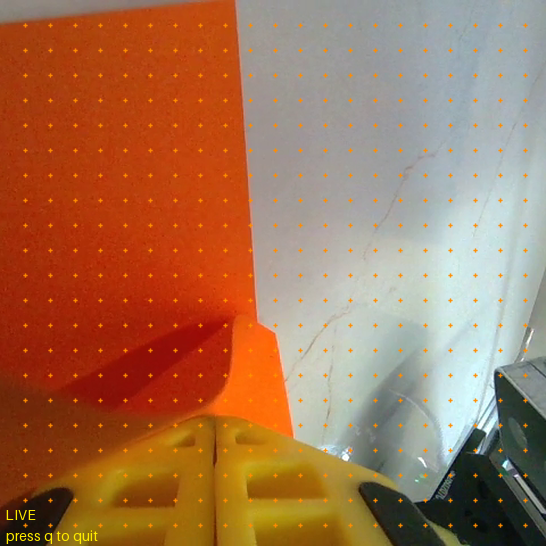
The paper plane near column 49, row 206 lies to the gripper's left.
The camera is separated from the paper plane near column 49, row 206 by 5.6 cm.
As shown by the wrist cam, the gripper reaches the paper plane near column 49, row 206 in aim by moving up.
